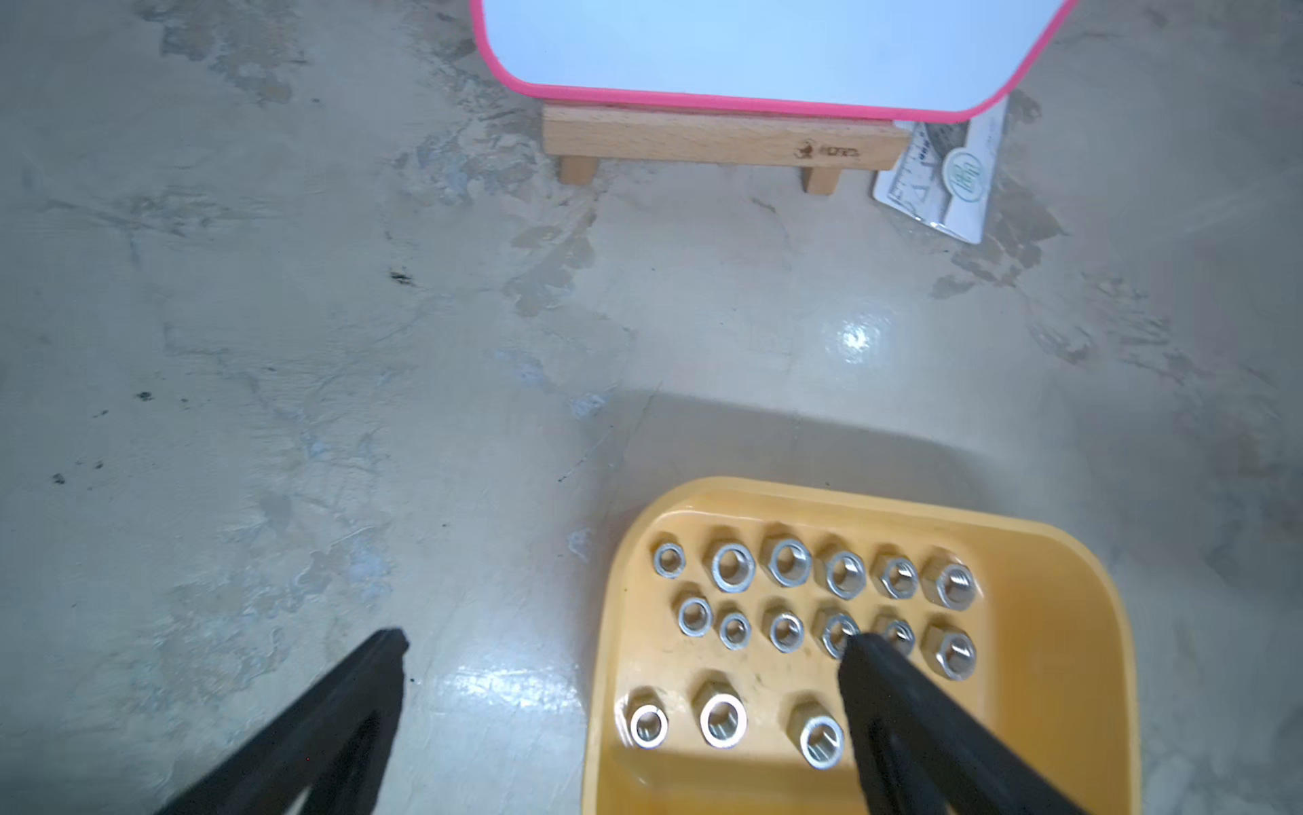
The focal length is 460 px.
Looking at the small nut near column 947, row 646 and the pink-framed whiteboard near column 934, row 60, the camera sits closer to the pink-framed whiteboard.
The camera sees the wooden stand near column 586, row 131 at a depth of 21cm.
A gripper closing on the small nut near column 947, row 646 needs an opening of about 3cm.
